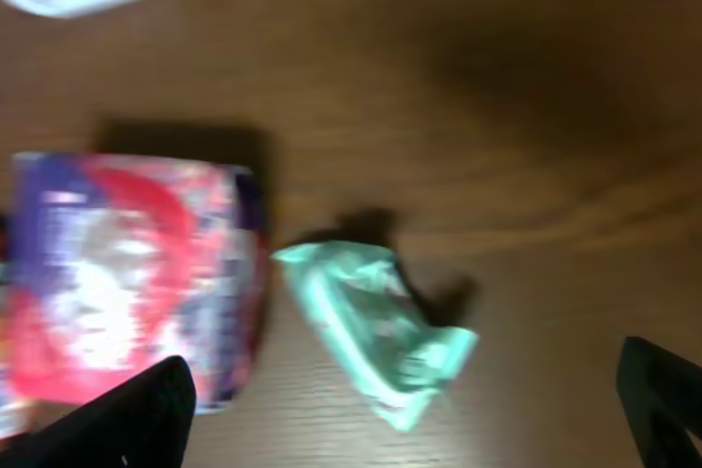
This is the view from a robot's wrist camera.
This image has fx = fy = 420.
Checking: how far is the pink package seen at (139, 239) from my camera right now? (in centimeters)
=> 20.5 cm.
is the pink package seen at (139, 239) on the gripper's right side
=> Nope.
